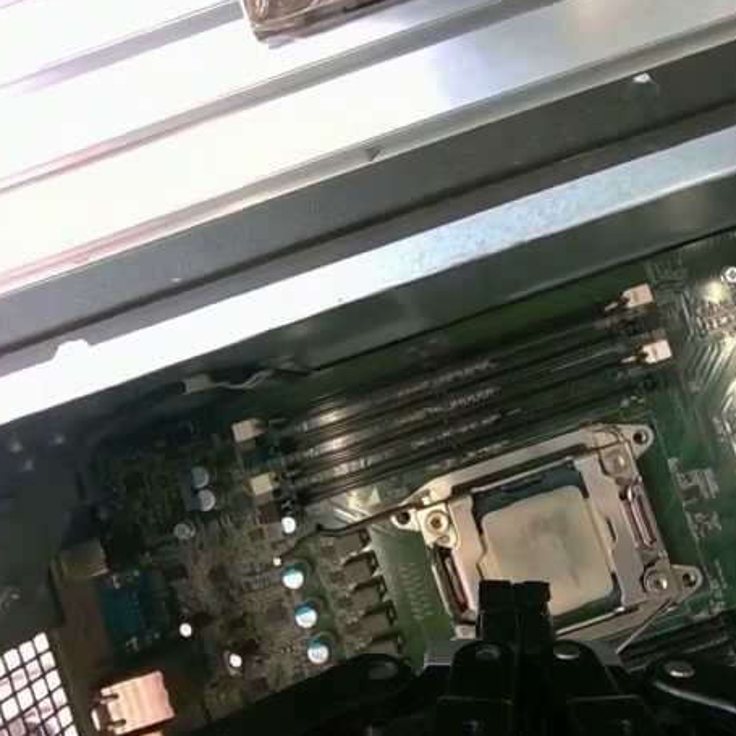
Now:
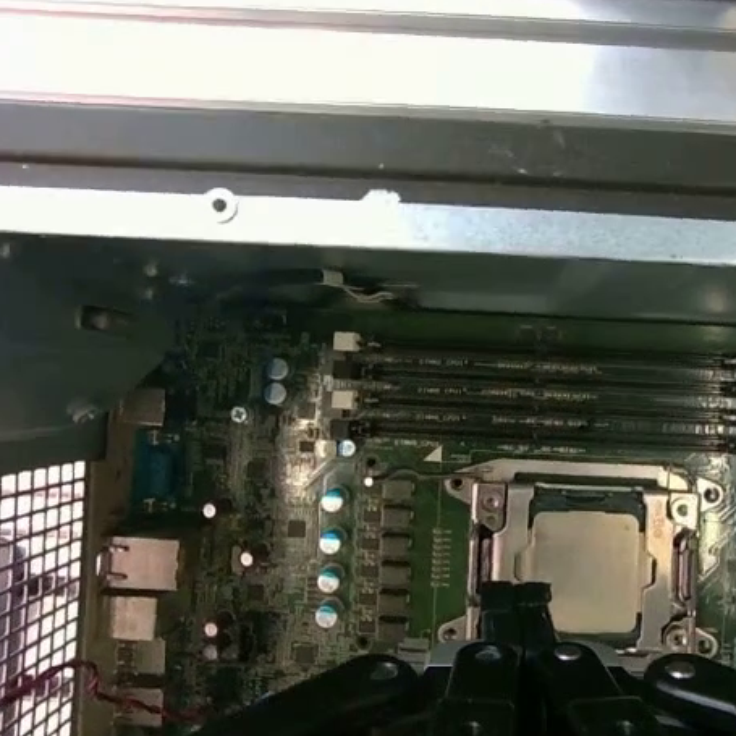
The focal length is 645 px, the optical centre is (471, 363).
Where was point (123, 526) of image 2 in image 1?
[112, 675]
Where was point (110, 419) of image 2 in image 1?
[58, 583]
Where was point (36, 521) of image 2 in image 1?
[7, 709]
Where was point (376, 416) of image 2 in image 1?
[304, 485]
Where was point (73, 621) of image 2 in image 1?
out of view
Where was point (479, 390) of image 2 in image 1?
[389, 424]
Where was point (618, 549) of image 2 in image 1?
[571, 521]
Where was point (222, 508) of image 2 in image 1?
[200, 622]
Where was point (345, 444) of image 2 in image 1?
[284, 521]
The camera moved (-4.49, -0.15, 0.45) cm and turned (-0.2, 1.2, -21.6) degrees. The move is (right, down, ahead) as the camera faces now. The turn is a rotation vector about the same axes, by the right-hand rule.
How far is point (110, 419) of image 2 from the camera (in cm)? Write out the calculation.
In image 1: (58, 583)
Lens distortion: small
Without the rotation = (58, 583) rotated by (0.2, -1.2, 21.6) degrees = (-13, 412)
Parallax in x = -13 - 110 = -123 px
Pixels from centre = -13 - 471 = -484 px
Depth = (focal length × move right - pixels from centre × move ahead) / parallax = (645 × (-4.49) - (-484) × 0.45) / (-123) = (-2896.05 - (-217.8)) / (-123) = -2678.25 / (-123) = 21.8 cm
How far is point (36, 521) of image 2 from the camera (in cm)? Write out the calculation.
In image 1: (7, 709)
Lens distortion: small
Without the rotation = (7, 709) rotated by (0.2, -1.2, 21.6) degrees = (-110, 512)
Parallax in x = -110 - 36 = -146 px
Pixels from centre = -110 - 471 = -581 px
Depth = (focal length × move right - pixels from centre × move ahead) / parallax = (645 × (-4.49) - (-581) × 0.45) / (-146) = (-2896.05 - (-261.45)) / (-146) = -2634.6 / (-146) = 18.0 cm
